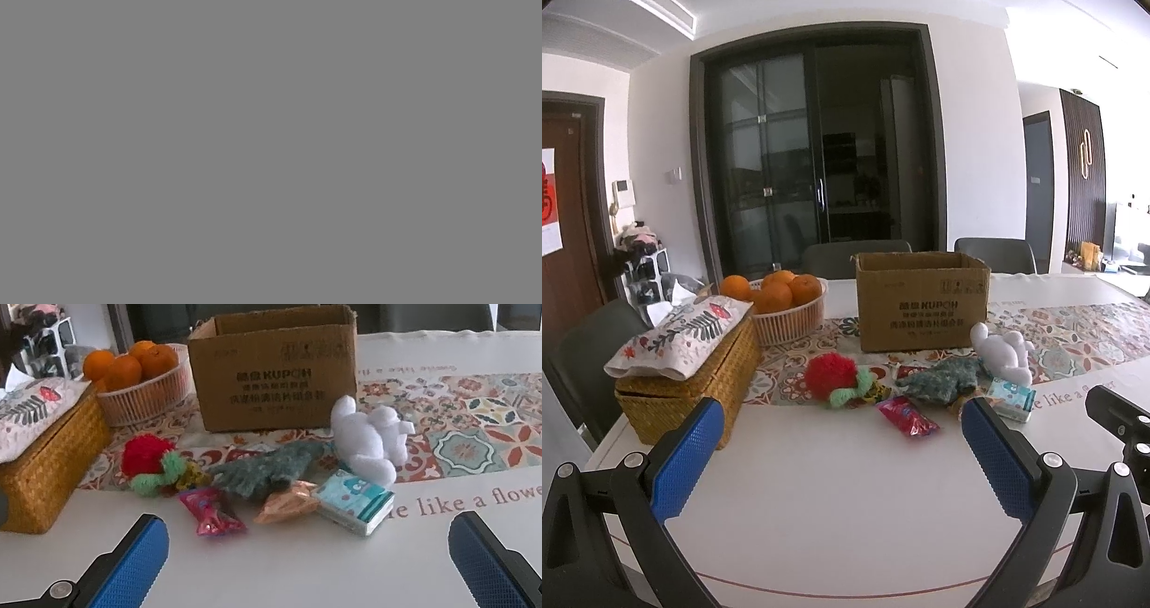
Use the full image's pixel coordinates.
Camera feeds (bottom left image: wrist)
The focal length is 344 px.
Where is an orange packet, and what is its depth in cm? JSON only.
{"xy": [289, 506], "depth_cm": 32.7}
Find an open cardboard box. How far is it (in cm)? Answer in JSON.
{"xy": [277, 378], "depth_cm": 46.2}
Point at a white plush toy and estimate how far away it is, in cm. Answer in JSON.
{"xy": [369, 438], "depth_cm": 38.5}
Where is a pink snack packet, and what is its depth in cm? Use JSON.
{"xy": [210, 511], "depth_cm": 33.4}
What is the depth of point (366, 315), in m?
1.884
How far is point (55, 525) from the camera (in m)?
0.348
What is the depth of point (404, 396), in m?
0.569
